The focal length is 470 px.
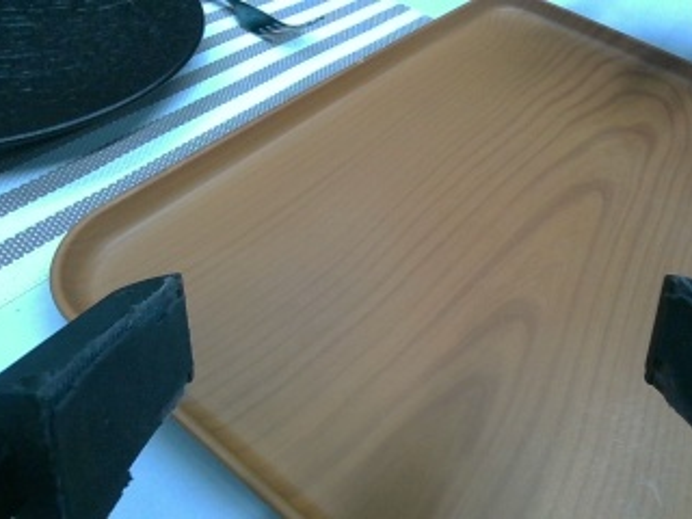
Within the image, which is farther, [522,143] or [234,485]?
[522,143]

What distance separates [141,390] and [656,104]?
339 millimetres

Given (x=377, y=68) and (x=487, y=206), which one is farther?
(x=377, y=68)

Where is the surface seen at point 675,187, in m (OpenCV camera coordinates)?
(0.177, -0.039, 0.239)

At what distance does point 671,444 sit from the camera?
15.1 cm

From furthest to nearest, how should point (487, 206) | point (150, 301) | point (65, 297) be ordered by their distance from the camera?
point (487, 206)
point (65, 297)
point (150, 301)

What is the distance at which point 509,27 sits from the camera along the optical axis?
33.6 cm

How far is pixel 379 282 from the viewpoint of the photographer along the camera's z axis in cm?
18.1

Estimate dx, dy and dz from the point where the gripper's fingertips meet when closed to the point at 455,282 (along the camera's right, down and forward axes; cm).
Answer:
(2.7, 0.1, 7.2)

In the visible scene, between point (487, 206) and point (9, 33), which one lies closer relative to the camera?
point (487, 206)

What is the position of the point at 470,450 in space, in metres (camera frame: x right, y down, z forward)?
(0.039, 0.060, 0.144)

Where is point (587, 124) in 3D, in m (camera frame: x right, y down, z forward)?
(0.142, -0.080, 0.266)

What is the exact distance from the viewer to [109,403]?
0.07 meters

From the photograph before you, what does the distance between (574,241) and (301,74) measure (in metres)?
0.17

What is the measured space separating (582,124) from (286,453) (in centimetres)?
24.3

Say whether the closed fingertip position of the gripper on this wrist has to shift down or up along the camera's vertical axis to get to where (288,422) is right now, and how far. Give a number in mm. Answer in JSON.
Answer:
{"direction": "down", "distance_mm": 42}

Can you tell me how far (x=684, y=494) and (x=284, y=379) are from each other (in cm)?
13.3

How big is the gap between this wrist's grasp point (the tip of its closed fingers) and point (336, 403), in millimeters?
57

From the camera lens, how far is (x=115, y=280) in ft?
0.56

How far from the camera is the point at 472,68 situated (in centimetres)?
29.1

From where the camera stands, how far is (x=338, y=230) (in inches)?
7.69

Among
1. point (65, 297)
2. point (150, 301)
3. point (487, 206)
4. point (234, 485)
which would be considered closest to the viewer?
point (150, 301)

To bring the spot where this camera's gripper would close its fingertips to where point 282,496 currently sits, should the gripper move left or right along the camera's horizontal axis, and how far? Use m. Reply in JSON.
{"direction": "left", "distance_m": 0.035}

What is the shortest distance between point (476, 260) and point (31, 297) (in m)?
0.16

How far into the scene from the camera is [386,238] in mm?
195

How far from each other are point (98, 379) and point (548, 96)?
292 millimetres

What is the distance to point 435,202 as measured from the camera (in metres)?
0.21
